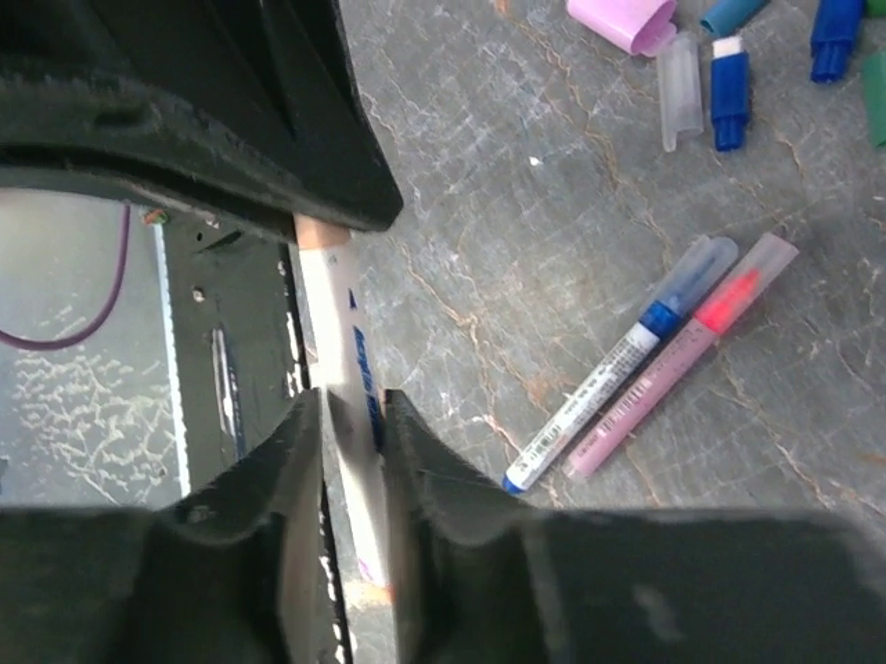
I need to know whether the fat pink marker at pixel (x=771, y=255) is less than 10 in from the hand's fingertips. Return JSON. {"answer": true}
